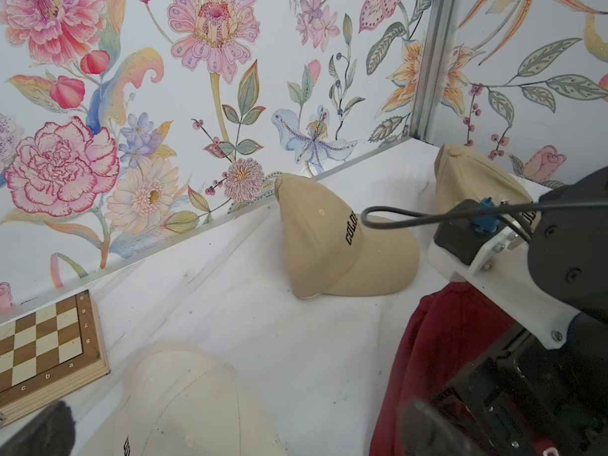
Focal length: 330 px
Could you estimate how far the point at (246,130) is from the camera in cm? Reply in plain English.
I'd say 60.2 cm.
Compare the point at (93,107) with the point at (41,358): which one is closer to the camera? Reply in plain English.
The point at (41,358) is closer to the camera.
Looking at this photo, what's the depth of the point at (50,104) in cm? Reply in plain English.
Roughly 37.9 cm from the viewpoint.
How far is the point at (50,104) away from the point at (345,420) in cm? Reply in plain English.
Roughly 49.3 cm.
